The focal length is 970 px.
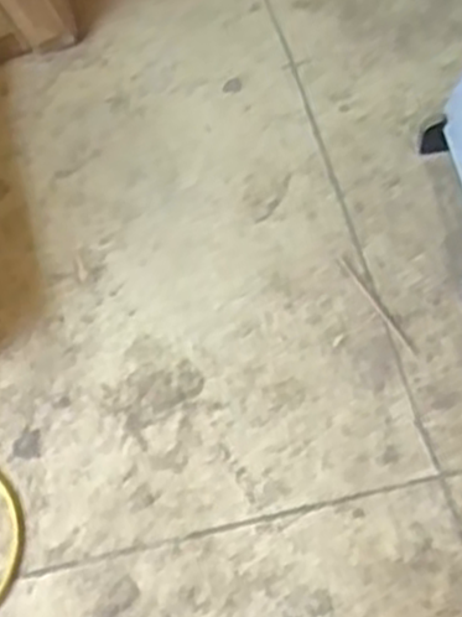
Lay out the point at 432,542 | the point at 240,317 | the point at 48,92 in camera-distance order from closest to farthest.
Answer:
the point at 432,542
the point at 240,317
the point at 48,92

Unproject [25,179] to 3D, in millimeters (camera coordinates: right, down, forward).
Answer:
(-360, -227, 1692)

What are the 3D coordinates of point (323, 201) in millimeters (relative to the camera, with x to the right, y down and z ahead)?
(152, -175, 1570)

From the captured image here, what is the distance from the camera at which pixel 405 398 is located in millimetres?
1410

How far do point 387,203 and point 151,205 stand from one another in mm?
389

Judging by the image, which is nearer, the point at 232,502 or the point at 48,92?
the point at 232,502

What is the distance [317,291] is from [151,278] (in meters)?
0.266

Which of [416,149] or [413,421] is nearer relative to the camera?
[413,421]

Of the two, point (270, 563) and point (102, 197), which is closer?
point (270, 563)

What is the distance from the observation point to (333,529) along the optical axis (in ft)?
4.382

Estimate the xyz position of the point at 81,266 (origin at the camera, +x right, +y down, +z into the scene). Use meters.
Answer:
(-0.242, -0.067, 1.564)

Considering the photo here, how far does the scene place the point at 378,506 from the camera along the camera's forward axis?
52.77 inches

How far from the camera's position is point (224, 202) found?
158.2cm

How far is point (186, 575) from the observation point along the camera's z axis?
1.340 metres

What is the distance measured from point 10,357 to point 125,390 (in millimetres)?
201

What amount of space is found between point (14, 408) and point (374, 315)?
0.567m

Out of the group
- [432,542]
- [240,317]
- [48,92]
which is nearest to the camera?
[432,542]

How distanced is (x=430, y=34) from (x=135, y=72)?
525 millimetres

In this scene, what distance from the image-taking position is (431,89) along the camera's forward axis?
1.649 m

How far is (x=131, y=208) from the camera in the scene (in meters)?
1.609

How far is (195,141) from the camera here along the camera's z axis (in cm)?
168.0

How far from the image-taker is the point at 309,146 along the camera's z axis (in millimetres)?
1610

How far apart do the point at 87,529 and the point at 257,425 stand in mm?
282
